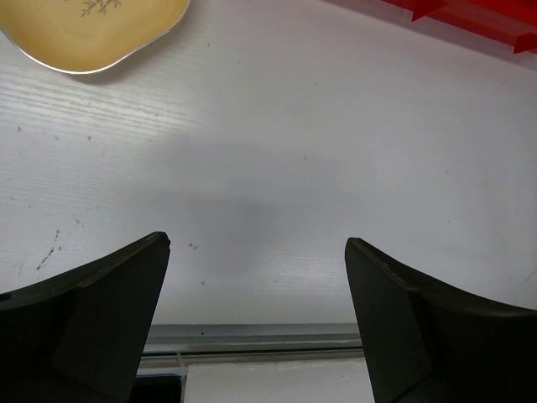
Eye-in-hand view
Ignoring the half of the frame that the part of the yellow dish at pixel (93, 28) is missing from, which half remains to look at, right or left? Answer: Left.
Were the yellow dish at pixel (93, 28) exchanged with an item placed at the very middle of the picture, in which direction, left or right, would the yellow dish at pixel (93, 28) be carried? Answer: Right.
